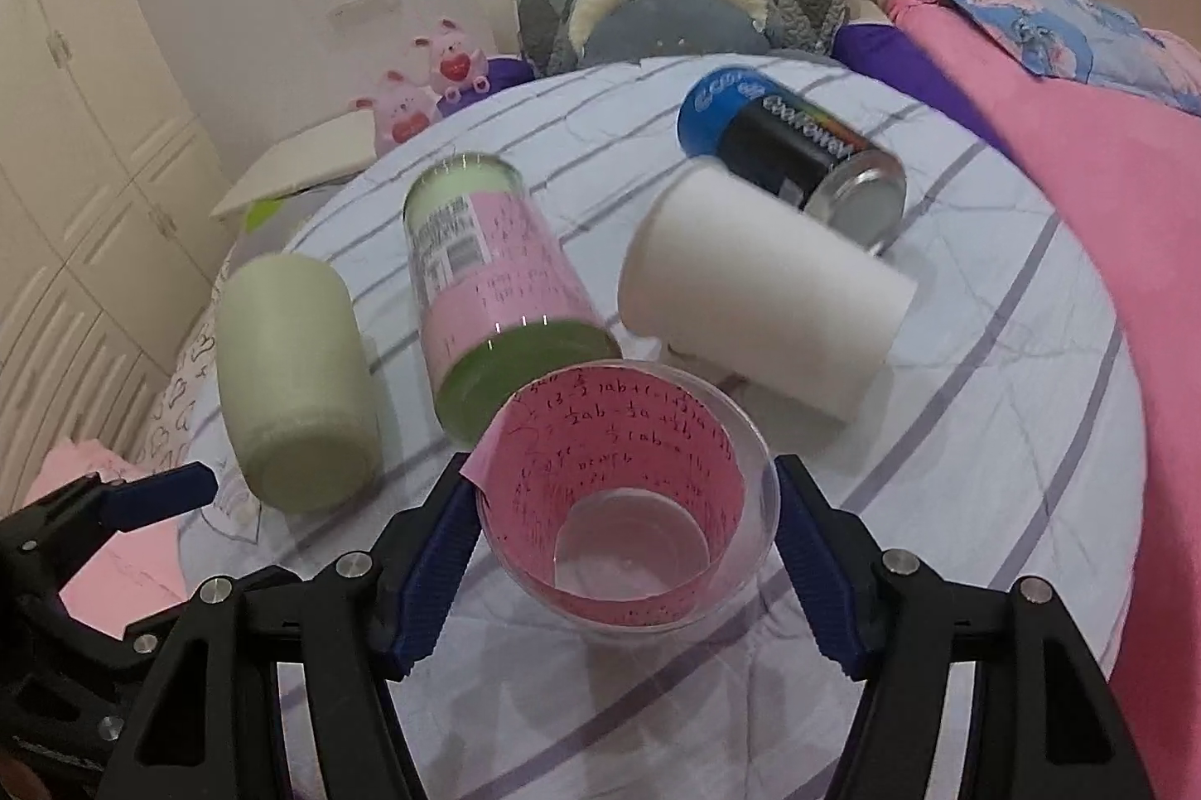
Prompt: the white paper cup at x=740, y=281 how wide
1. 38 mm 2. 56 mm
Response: 2

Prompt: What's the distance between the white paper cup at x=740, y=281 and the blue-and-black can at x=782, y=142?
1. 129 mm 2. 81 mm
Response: 2

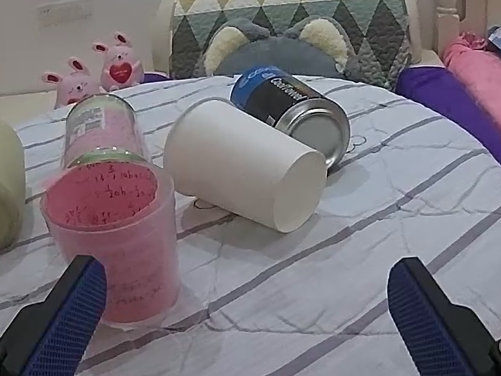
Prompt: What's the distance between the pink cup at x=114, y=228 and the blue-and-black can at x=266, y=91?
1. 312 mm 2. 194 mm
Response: 2

